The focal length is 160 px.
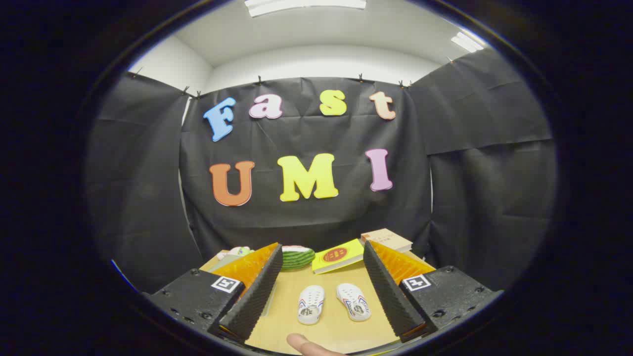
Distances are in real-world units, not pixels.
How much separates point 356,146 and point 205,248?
142.4 centimetres

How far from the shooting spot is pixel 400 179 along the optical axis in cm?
109.6

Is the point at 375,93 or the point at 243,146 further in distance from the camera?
the point at 375,93

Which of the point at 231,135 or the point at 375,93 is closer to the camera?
the point at 231,135

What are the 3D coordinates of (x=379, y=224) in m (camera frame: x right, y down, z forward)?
(0.401, 0.324, 1.058)

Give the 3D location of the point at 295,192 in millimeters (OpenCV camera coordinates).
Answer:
(-168, 56, 1019)

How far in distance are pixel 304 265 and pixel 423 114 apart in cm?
151.6

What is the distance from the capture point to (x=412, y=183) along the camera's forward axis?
3.605 ft

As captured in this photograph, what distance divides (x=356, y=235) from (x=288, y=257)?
0.53 meters

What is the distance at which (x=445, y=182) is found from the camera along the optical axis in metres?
0.97

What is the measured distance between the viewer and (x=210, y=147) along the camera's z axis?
96.7 cm

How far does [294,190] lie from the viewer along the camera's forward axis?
1018 mm

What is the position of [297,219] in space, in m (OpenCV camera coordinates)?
(-0.155, 0.254, 1.001)

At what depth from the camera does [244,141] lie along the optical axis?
100.1 centimetres

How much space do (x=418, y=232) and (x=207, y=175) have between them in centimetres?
168.2

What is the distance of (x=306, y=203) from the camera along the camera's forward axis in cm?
101.7

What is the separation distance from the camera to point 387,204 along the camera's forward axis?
3.521ft

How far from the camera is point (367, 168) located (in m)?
1.07

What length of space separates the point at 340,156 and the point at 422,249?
112.9cm

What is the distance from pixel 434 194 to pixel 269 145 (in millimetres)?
1322
